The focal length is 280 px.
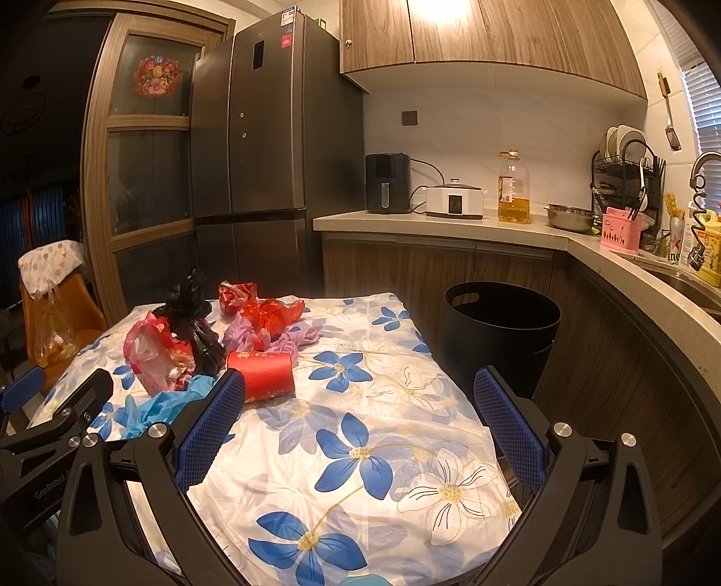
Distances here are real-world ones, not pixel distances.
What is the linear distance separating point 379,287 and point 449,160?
32.28 inches

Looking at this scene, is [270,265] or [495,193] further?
[495,193]

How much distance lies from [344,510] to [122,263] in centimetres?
137.9

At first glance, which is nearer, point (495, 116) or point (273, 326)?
point (273, 326)

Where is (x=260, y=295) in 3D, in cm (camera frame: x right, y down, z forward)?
(-44.8, 0.3, 120.7)

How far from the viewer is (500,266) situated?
88.8cm

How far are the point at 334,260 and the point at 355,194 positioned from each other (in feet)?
1.594

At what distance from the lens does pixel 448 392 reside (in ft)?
1.195

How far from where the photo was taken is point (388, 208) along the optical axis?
124.5cm

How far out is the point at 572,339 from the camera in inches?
26.06

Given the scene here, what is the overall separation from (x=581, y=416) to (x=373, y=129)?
162.7 cm

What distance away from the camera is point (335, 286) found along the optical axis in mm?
1191

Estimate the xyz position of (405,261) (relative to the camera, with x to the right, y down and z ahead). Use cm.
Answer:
(17.2, -12.7, 102.8)

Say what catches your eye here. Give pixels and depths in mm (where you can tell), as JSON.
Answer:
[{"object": "cup", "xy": [262, 374], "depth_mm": 311}, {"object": "black trash bin", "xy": [500, 325]}, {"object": "kitchen counter", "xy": [451, 226], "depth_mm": 904}]

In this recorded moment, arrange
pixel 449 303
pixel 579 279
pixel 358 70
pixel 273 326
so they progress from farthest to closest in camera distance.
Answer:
pixel 358 70 → pixel 579 279 → pixel 449 303 → pixel 273 326

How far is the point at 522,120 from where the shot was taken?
106.2 cm

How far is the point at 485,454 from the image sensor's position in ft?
0.806

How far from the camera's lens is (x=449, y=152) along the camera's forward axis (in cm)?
128.9
